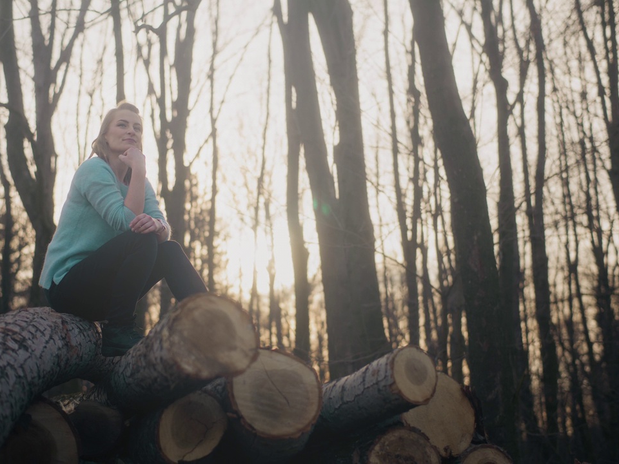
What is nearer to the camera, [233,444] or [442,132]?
[233,444]

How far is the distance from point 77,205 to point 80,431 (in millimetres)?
1123

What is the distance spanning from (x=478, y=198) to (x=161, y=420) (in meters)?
3.43

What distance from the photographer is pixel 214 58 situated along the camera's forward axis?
519 inches

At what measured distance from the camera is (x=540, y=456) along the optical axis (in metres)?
8.44

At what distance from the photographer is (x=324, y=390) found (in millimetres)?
3031

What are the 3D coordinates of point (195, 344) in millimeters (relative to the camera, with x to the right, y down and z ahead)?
(-459, 451, 2186)

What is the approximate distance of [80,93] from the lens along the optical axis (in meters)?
14.3

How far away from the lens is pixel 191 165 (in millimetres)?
11193

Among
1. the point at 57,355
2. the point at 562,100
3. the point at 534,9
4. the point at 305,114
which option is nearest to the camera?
the point at 57,355

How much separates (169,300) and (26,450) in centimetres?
855

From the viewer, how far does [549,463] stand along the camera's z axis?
8.91 m

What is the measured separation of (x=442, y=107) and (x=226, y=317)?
11.5ft

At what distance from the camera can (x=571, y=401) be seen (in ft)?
43.9

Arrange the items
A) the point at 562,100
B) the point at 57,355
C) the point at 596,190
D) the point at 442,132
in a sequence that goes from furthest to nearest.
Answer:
the point at 596,190, the point at 562,100, the point at 442,132, the point at 57,355

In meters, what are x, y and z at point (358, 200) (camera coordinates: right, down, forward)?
(0.63, -0.40, 7.14)

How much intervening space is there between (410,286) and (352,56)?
238 inches

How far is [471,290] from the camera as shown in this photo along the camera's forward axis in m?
4.75

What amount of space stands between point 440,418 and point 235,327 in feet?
4.39

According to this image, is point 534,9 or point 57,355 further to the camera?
point 534,9

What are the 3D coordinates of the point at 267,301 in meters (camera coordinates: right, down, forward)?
(-2.08, 3.43, 26.92)

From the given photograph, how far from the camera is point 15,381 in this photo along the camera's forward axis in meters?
1.93

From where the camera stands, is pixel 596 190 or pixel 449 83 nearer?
pixel 449 83
